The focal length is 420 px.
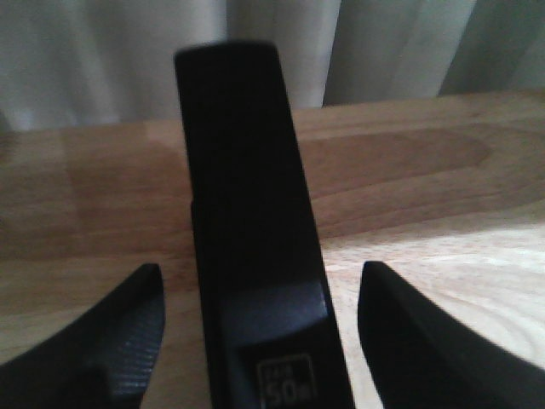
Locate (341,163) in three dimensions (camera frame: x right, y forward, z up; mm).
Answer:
(42, 229, 13)

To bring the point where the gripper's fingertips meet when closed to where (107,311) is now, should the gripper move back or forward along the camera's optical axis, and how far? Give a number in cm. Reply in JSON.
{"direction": "back", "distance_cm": 3.2}

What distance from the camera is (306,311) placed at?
0.108 metres

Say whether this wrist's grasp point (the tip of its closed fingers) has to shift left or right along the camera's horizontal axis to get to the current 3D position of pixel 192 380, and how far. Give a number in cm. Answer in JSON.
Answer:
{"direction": "left", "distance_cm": 2.8}

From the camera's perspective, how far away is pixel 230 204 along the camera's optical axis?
12.3cm

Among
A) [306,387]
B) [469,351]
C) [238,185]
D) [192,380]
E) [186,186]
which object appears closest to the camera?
[469,351]

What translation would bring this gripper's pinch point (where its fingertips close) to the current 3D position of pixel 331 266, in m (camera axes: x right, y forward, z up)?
(0.031, 0.070, -0.006)

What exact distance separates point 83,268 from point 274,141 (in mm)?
112

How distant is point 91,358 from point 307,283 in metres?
0.057

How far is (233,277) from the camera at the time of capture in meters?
0.112

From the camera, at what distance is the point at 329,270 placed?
0.189 m

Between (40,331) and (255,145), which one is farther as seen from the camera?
(40,331)

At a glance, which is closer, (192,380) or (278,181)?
(278,181)

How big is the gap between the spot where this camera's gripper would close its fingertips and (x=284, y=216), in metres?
0.022

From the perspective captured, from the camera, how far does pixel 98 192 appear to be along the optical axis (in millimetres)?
209

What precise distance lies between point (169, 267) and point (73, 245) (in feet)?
0.146

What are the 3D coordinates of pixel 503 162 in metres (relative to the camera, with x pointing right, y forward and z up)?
(0.136, 0.241, 0.014)

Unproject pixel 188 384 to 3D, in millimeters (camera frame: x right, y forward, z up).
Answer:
(-29, 165, -77)

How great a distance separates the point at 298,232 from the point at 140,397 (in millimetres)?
57

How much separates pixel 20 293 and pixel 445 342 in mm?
170

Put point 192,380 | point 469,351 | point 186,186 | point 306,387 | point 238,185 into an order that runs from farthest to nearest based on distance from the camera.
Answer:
point 186,186
point 192,380
point 238,185
point 306,387
point 469,351

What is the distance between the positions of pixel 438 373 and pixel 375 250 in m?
0.126

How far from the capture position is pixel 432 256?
0.651 ft

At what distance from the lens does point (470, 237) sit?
8.16 inches

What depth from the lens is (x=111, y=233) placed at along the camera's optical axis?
19.7 centimetres

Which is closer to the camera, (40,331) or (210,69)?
(210,69)

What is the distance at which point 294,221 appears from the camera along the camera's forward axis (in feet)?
0.399
